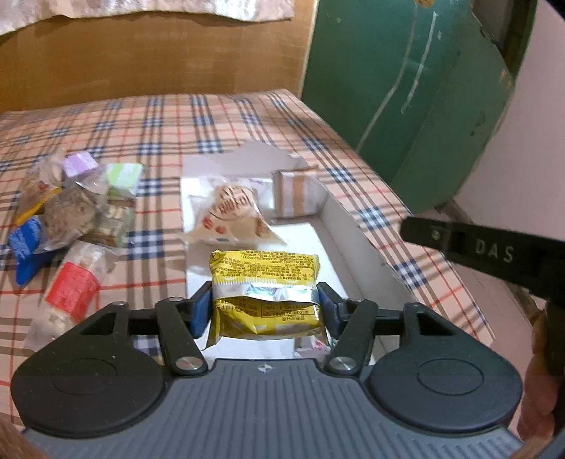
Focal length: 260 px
farther one between the spot at <227, 140> and the spot at <370, 305>: The spot at <227, 140>
the spot at <393, 37> camera range: 54.3 cm
distance camera to the spot at <60, 271>: 16.1 cm
camera-to-spot at <408, 165> distance: 67.5 cm
the spot at <141, 109> depth estimate: 46.3 cm
